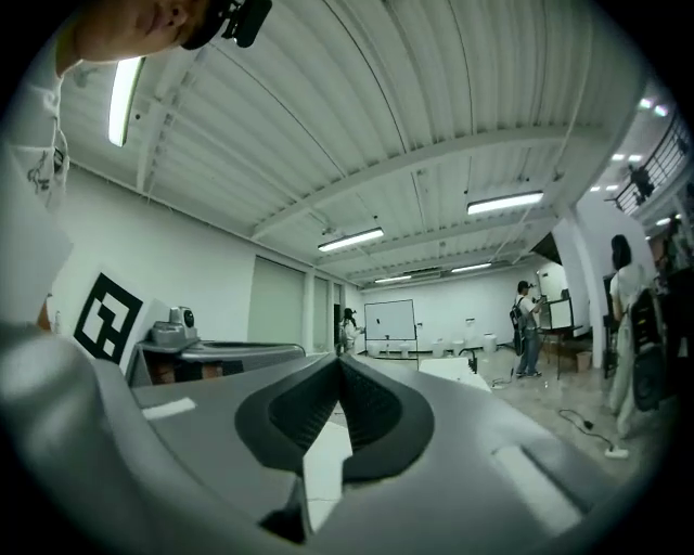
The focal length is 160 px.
1. how far is point 256,313 from point 454,284 in real life
Use metres. Digits only.
5.92
2. how far is point 219,271 from point 281,145 in real life
Use metres. Digits only.
2.42
3. how far is point 445,249 from point 198,270 in real life
Use metres. Digits only.
5.50
